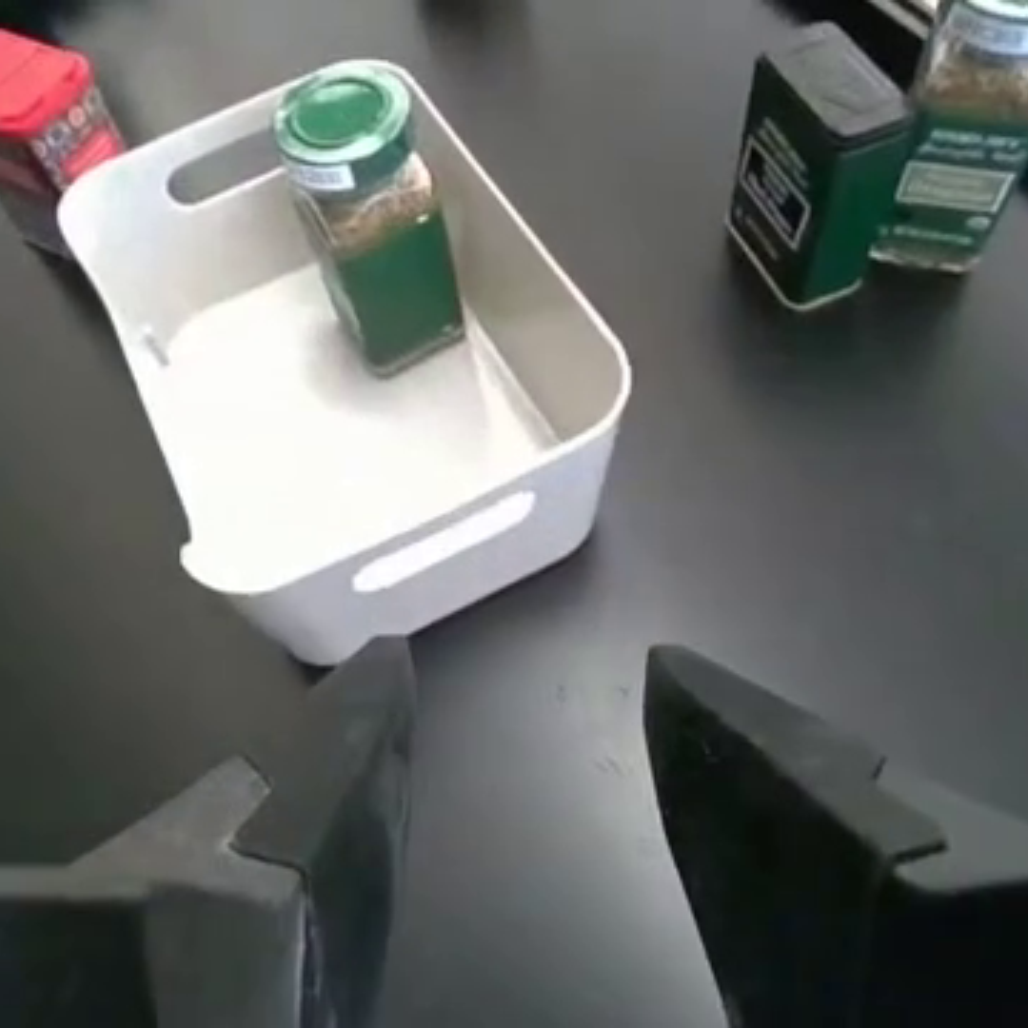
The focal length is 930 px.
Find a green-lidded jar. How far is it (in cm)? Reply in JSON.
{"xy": [369, 209], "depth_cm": 29.9}
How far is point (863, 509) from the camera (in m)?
0.316
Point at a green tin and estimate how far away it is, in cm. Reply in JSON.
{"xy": [826, 127], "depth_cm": 29.8}
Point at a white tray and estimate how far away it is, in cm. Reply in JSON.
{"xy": [389, 495], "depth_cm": 34.1}
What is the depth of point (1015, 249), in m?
0.363
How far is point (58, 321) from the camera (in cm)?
41.7
